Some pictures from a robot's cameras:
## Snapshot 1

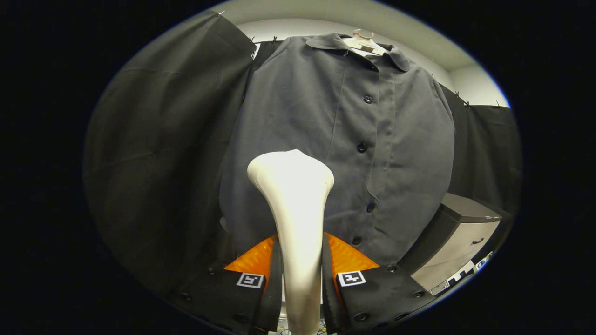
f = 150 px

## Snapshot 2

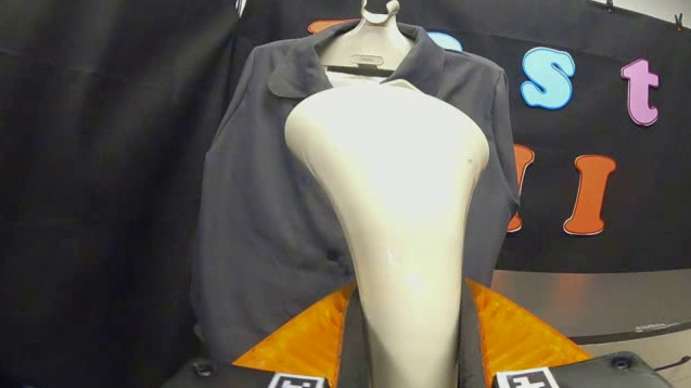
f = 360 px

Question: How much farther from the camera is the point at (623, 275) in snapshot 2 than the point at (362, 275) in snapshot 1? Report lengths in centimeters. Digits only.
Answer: 52.7

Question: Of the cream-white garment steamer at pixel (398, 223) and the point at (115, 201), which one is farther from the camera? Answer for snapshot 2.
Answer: point at (115, 201)

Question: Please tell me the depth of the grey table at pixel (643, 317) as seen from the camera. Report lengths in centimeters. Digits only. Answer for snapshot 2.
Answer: 36.6

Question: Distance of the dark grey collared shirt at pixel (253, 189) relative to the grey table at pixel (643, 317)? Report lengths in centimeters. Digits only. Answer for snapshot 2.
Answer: 62.7

